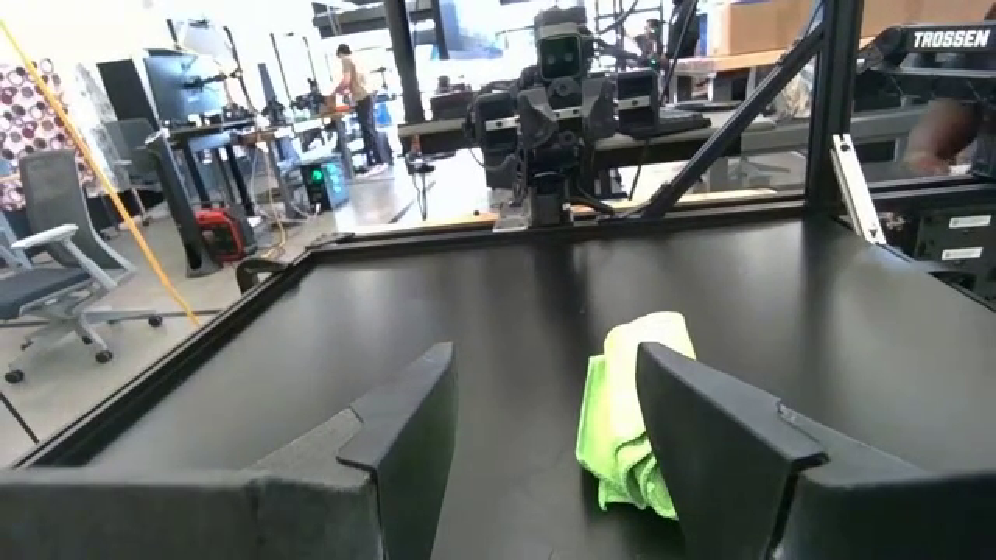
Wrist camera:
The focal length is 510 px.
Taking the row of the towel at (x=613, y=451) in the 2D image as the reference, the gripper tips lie above it.
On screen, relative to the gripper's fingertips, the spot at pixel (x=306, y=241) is higher.
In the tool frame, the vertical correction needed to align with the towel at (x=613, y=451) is 118 millimetres down.
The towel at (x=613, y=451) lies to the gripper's right.
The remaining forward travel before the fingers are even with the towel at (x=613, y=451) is 123 millimetres.
